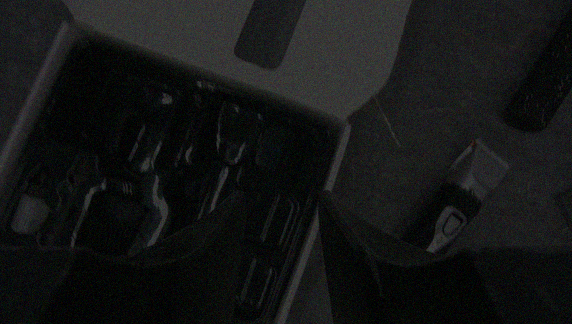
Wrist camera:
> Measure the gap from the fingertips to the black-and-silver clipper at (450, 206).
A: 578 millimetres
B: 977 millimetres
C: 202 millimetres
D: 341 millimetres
C
